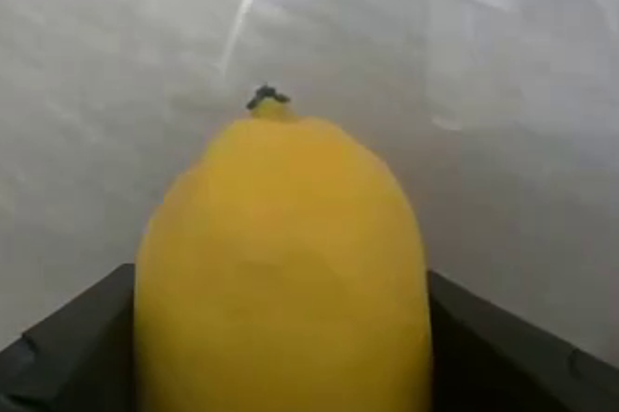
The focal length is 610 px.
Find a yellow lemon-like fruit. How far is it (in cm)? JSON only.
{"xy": [283, 310], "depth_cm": 7.8}
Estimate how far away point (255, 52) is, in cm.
12.0
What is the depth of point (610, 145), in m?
0.113
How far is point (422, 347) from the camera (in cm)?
8.5
